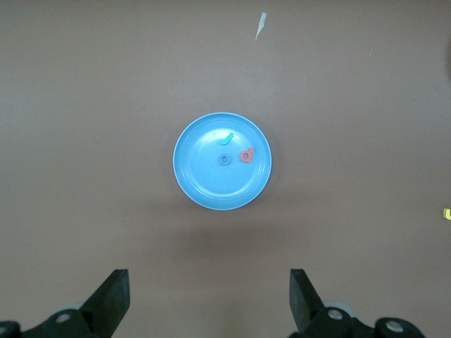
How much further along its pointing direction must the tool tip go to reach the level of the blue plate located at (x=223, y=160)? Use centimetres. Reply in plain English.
Roughly 40.6 cm.
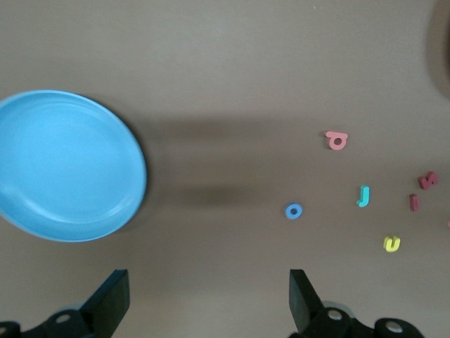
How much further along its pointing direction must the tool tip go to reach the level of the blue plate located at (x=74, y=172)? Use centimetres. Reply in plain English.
Roughly 19.7 cm.
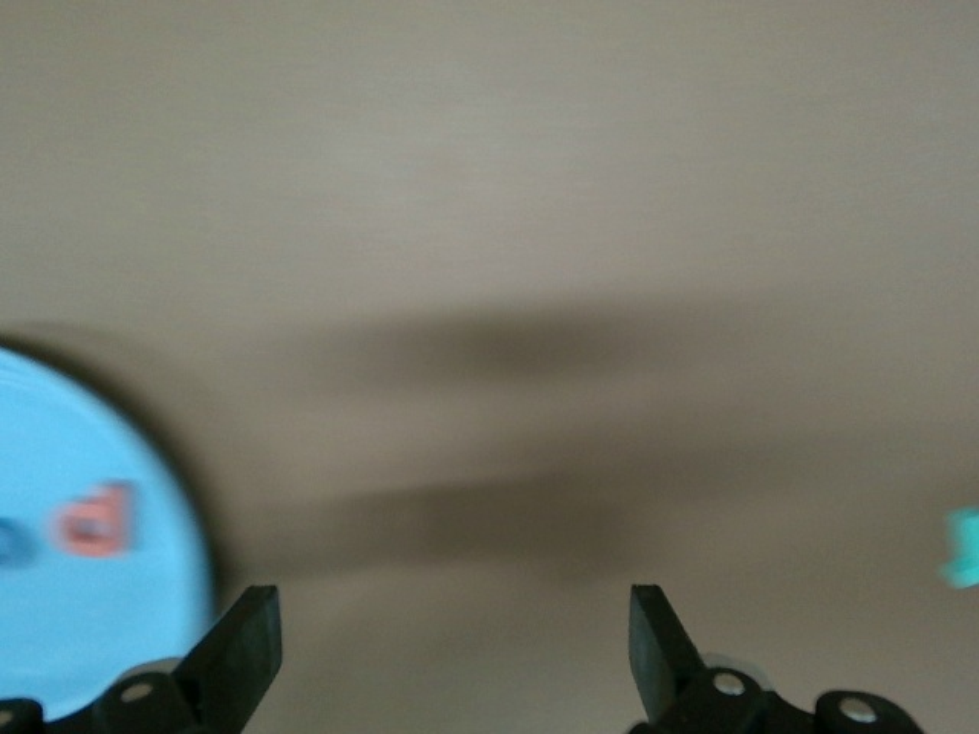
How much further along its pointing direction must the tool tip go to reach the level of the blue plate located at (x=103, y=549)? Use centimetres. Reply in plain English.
Roughly 7.9 cm.
